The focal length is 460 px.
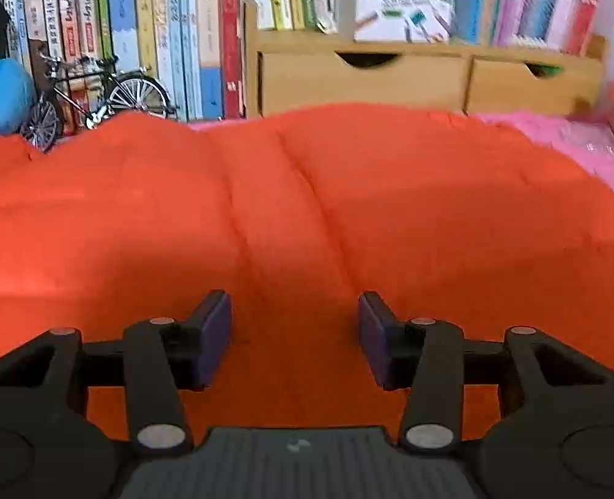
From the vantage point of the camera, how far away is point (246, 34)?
0.403 meters

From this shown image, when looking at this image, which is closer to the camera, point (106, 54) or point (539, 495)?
point (539, 495)

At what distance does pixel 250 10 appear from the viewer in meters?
0.389

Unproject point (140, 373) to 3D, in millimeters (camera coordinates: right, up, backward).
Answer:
(-30, -24, -79)

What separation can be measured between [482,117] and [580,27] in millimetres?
232

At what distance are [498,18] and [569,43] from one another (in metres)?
0.147

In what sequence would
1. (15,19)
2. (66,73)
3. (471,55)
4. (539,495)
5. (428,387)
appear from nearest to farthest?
(539,495), (428,387), (15,19), (66,73), (471,55)

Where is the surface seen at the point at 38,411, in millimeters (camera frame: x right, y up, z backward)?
(-42, -27, -61)

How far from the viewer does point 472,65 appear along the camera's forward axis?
0.464 meters

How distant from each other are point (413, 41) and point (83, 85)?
348mm

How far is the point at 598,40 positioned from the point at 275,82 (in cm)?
46.3

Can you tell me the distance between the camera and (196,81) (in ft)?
1.455

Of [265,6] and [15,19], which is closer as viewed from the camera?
[15,19]

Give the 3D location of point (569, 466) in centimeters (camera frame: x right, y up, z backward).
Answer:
(3.6, -3.1, -5.1)

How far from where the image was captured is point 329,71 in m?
0.433

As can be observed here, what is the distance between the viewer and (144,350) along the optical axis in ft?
0.290

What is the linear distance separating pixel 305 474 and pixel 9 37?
46.8cm

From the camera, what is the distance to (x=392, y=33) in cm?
42.7

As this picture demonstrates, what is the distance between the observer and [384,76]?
1.472 feet

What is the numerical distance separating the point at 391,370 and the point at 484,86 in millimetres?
470

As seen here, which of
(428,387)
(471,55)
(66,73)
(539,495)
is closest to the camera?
(539,495)

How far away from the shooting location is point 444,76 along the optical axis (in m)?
0.464

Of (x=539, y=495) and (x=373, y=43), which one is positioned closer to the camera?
(x=539, y=495)
